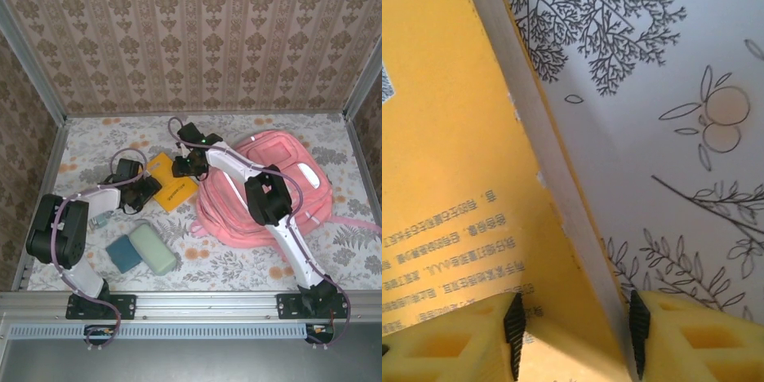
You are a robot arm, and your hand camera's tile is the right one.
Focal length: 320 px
Operator: In the gripper's frame of reference, is the cover located at (x=415, y=194) up or down from the jaws' axis, and how much in millimeters?
Robot: up by 27 millimetres
Operator: Which way, and how far, should the hand shift sideways to be centered on the cover located at (x=415, y=194) in millimeters?
Robot: left by 51 millimetres
Operator: How far ahead of the fingertips is the cover located at (x=415, y=194), measured along the gripper's pointing direction in millimeters?
Robot: ~20 millimetres
